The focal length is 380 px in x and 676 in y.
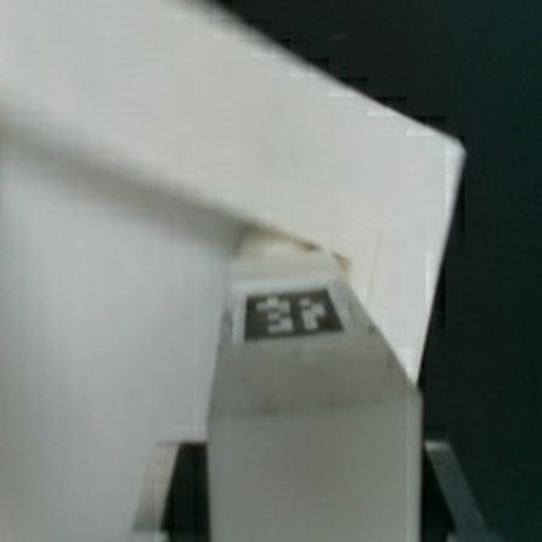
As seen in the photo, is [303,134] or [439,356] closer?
[303,134]

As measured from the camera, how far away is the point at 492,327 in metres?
0.160

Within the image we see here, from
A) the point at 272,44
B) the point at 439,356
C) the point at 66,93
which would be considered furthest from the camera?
the point at 439,356

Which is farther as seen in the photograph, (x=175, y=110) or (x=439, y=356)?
(x=439, y=356)

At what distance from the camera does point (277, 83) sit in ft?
0.362

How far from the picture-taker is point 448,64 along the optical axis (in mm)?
141

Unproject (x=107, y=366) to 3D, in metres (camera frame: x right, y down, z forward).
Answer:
(-0.065, 0.022, 0.149)

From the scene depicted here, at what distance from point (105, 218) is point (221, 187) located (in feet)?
0.172

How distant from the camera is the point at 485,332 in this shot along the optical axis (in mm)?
160

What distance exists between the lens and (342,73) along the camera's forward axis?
139 mm

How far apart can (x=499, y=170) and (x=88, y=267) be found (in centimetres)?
15.8

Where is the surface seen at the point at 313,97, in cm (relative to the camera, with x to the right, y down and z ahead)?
(1.1, -2.8, 11.2)

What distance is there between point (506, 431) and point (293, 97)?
132mm

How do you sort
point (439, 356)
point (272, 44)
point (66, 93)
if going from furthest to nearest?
1. point (439, 356)
2. point (272, 44)
3. point (66, 93)

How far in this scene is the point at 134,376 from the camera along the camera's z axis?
0.493 ft

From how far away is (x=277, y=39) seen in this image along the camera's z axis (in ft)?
0.443

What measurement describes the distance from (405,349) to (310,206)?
42 millimetres

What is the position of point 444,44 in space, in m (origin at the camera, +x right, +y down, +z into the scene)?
(0.061, -0.045, 0.139)

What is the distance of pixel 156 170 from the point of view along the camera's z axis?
11.2 centimetres

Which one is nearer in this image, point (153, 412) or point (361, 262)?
point (361, 262)

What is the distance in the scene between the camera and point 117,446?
155 millimetres

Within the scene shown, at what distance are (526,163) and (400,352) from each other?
7.2 cm

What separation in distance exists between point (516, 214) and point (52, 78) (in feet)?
0.543
